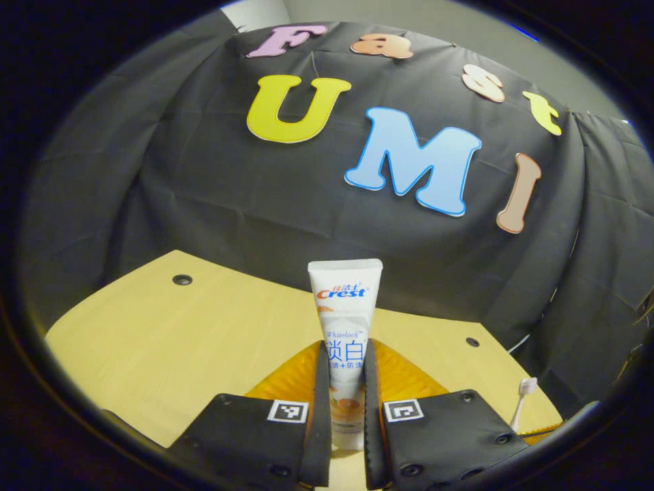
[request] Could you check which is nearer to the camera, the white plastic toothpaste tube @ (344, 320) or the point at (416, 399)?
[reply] The point at (416, 399).
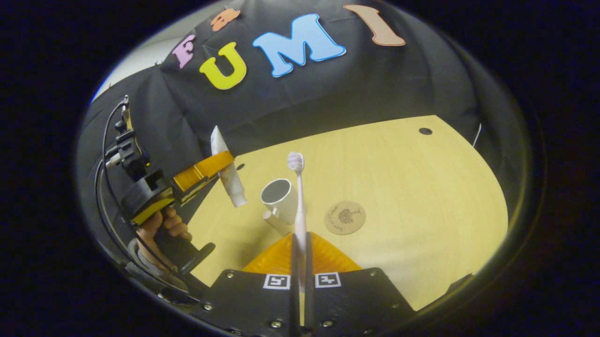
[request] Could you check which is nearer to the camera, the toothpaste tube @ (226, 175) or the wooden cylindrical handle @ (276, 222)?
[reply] The toothpaste tube.
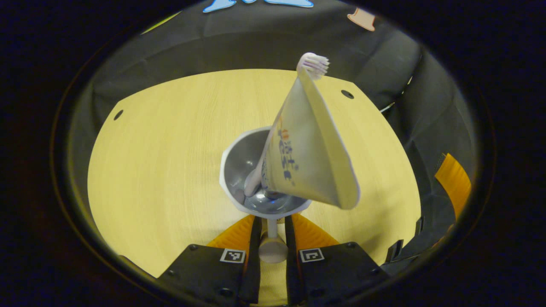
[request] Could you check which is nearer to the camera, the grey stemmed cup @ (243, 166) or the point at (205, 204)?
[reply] The grey stemmed cup @ (243, 166).
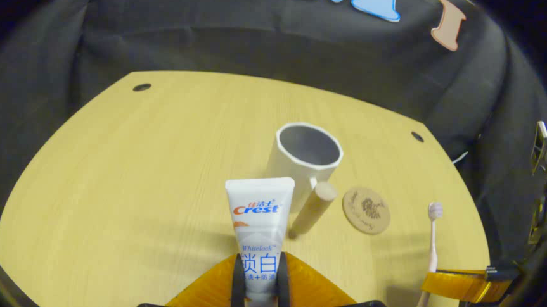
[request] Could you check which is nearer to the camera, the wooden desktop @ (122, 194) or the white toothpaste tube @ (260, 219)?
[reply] The white toothpaste tube.
